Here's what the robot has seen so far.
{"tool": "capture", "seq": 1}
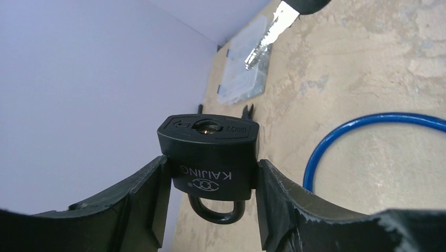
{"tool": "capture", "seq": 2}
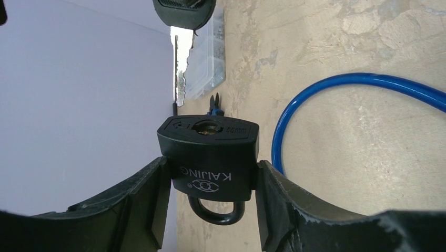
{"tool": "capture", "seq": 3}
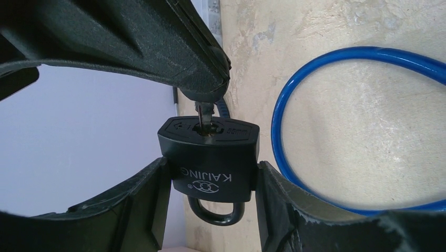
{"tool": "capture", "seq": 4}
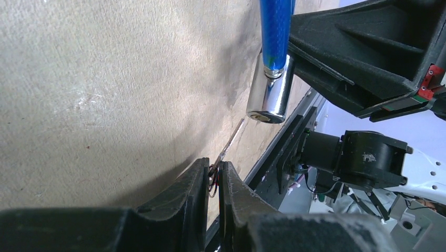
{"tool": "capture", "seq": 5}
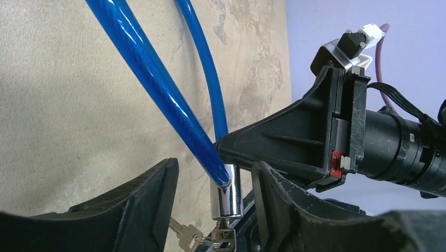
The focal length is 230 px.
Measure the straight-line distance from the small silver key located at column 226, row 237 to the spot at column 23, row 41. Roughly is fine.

173 mm

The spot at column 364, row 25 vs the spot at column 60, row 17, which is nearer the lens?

the spot at column 60, row 17

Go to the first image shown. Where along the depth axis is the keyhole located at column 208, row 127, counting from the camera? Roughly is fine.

133 mm

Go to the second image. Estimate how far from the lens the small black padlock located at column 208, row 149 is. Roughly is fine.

117 mm

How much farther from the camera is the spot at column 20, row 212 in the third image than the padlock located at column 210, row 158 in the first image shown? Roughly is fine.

373 mm

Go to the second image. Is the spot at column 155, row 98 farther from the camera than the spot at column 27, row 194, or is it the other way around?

the spot at column 155, row 98

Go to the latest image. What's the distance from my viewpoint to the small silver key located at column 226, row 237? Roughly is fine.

162 mm

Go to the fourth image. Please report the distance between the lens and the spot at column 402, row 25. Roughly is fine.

140 mm

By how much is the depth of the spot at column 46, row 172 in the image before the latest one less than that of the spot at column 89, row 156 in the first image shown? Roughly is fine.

474 mm

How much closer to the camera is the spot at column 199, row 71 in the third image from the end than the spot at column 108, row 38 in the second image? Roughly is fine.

625 mm

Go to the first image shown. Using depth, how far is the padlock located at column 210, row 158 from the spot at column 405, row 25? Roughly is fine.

326 mm

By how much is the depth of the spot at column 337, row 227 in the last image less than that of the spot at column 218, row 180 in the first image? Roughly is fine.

85 mm

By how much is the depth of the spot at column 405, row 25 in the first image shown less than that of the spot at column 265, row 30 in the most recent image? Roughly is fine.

162 mm

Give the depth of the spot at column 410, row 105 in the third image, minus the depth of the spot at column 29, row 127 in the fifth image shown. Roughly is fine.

61 mm

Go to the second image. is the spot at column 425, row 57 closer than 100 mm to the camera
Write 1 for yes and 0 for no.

0

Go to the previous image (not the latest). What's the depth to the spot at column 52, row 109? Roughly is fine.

78 mm

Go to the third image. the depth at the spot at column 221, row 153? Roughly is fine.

117 mm

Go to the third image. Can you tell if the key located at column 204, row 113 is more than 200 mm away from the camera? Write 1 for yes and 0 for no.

0

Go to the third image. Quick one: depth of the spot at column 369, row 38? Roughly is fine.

216 mm

